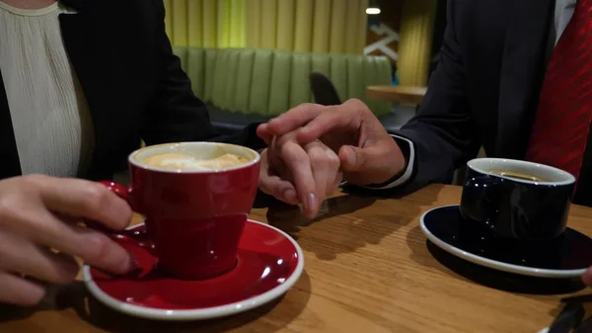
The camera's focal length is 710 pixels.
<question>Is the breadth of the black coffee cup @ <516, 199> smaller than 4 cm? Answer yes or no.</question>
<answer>no</answer>
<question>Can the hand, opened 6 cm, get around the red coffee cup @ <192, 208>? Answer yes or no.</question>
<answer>no</answer>
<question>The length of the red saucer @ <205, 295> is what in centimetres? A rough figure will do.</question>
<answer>Somewhere around 14 cm.</answer>
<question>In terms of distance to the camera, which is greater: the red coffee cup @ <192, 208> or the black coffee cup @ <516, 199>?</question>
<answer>The black coffee cup is the more distant one.</answer>
